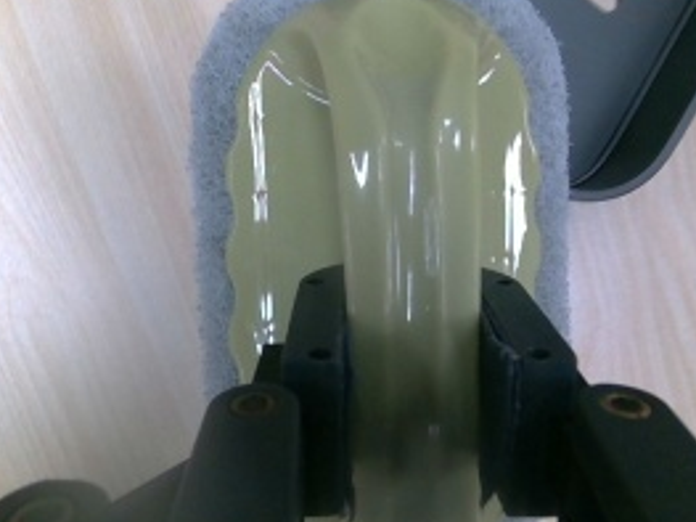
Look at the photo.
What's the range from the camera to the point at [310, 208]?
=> Looks like 4.3 inches.
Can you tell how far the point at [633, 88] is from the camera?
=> It's 7.7 inches away.
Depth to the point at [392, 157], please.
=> Approximately 3.4 inches.
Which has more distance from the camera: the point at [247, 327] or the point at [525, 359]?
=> My answer is the point at [247, 327].
